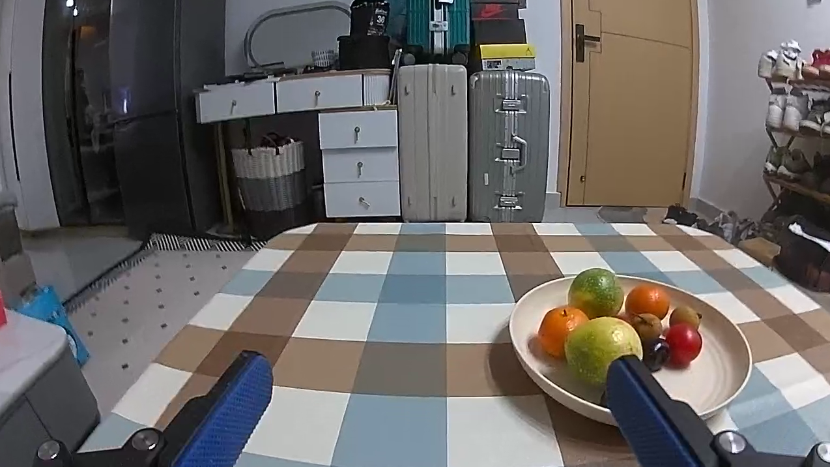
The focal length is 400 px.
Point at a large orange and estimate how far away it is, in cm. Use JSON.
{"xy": [559, 322], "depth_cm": 31.7}
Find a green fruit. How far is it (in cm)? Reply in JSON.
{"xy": [596, 292], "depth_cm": 34.4}
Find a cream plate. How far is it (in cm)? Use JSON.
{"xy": [718, 372], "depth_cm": 27.4}
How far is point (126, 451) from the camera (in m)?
0.055
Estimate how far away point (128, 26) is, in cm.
146.3
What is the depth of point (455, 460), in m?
0.228
